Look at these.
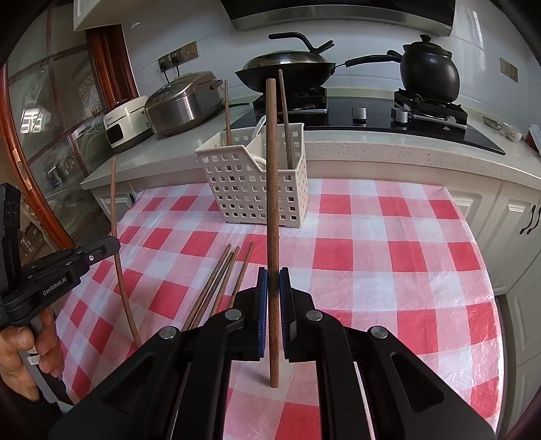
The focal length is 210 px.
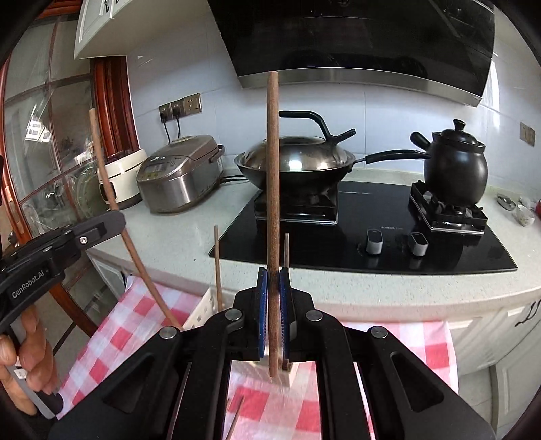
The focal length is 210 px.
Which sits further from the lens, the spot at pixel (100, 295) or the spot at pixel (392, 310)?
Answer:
The spot at pixel (100, 295)
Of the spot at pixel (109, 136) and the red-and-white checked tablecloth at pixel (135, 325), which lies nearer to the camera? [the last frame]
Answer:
The red-and-white checked tablecloth at pixel (135, 325)
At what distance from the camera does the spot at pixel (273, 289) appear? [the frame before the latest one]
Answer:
~4.6 inches
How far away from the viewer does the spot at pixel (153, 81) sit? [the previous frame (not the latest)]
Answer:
~33.1 inches
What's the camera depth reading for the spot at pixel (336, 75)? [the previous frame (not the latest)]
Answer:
~27.7 inches
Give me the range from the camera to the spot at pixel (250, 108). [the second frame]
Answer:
~29.4 inches
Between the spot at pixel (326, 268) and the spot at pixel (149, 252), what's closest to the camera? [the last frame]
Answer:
The spot at pixel (326, 268)
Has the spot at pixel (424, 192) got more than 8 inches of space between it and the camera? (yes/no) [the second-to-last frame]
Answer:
Yes
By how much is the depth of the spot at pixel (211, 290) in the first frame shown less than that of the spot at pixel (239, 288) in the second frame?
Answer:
3.6 inches
